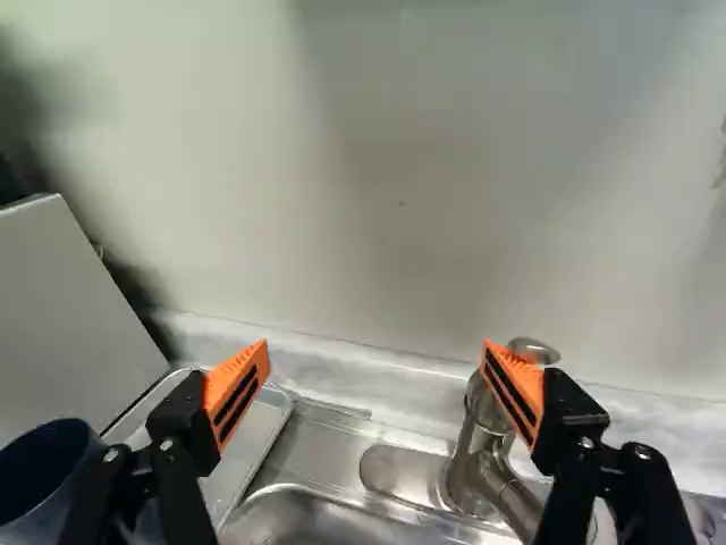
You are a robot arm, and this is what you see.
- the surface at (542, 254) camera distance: 258 mm
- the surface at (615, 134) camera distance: 197 mm
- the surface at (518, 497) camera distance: 191 mm
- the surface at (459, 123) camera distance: 221 mm
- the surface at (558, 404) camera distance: 112 mm
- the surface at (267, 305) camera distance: 405 mm
